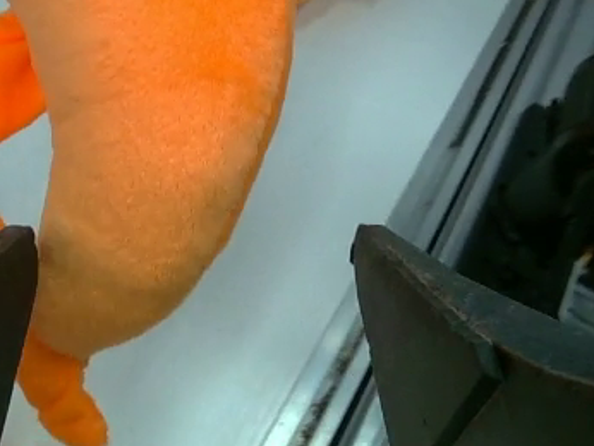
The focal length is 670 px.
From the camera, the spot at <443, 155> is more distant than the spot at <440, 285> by 15.0 inches.
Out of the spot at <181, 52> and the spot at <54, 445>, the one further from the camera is the spot at <54, 445>.
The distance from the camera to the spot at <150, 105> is 5.0 inches.
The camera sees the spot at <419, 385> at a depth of 4.3 inches.
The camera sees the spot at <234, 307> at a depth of 15.2 inches.
